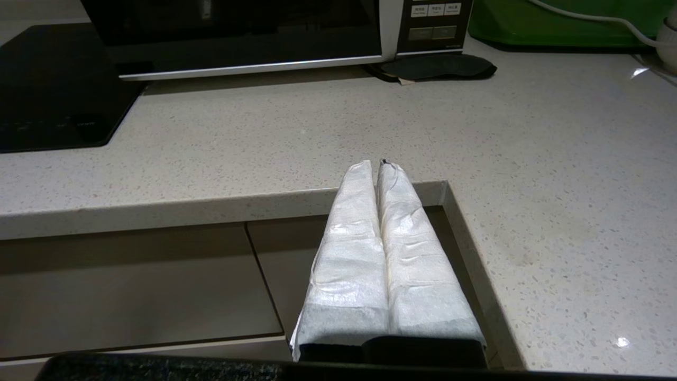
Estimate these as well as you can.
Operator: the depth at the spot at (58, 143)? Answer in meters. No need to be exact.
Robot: 0.38 m
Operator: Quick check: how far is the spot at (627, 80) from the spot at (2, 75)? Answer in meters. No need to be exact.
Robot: 0.92 m
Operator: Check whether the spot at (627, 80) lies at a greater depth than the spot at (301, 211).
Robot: Yes
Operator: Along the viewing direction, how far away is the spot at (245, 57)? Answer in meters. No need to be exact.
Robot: 0.44 m
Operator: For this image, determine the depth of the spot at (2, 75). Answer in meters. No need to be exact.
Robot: 0.50 m
